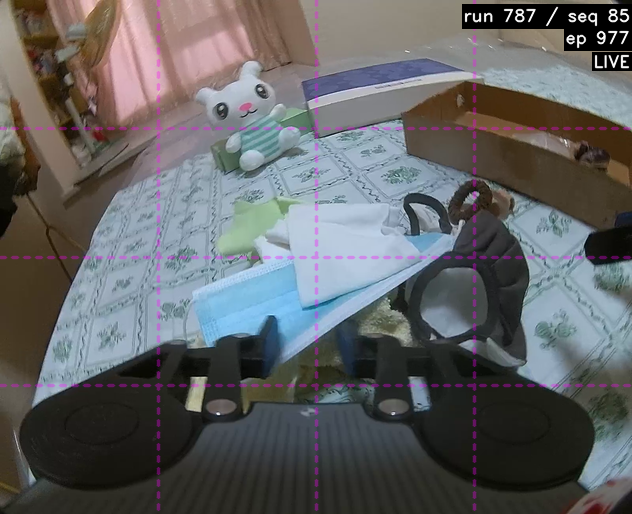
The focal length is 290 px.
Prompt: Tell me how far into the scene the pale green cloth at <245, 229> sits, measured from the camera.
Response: 0.258 m.

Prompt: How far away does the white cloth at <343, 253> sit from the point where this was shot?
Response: 0.191 m.

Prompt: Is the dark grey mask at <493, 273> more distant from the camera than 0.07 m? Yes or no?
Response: Yes.

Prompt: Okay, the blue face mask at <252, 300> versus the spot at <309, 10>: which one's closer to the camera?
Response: The blue face mask at <252, 300>.

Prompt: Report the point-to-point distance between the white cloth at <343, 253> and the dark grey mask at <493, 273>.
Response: 0.098 m.

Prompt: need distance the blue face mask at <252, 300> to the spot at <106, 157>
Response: 1.513 m.

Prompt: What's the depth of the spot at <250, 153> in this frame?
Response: 0.451 m.

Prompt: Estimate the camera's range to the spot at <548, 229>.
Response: 0.227 m.

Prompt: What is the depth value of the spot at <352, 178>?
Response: 0.381 m.

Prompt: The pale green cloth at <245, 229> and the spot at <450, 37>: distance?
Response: 1.590 m.

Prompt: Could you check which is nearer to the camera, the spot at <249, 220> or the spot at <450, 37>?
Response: The spot at <249, 220>.

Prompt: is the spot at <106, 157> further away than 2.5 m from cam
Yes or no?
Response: No.

